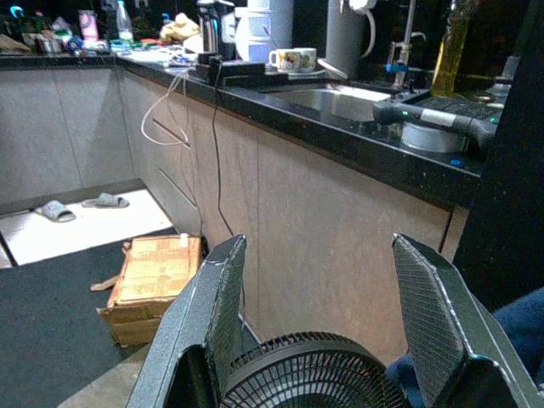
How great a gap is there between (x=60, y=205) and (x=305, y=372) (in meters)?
1.68

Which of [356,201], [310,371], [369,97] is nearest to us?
[310,371]

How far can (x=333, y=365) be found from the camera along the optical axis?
456 millimetres

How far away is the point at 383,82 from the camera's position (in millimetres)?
1012

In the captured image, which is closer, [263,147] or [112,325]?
[263,147]

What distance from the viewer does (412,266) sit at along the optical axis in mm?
94

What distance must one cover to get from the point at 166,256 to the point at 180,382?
1173mm

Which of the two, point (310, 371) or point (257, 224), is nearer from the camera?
point (310, 371)

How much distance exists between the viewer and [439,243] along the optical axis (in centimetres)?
46.8

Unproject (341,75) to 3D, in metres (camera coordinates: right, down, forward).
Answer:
(0.202, -0.394, 1.052)

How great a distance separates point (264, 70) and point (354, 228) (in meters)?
0.59

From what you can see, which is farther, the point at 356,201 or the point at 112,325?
the point at 112,325

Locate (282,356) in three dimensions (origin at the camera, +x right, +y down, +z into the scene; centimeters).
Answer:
(1.0, 18.6, 42.6)

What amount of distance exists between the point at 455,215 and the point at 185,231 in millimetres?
1208

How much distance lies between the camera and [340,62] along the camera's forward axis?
3.410ft

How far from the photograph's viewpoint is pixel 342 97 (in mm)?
1018

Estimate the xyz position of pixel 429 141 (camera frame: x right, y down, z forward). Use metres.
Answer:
(0.211, -0.086, 0.471)

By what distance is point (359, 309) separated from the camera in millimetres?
646

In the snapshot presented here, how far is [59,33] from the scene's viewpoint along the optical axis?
1.84 m

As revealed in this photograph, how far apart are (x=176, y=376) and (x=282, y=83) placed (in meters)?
1.02

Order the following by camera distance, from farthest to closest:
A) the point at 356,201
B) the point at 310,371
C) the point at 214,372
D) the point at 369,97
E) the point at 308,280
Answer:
the point at 369,97 → the point at 308,280 → the point at 356,201 → the point at 310,371 → the point at 214,372

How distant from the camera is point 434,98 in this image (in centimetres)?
57.0

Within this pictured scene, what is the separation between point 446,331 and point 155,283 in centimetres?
110.3
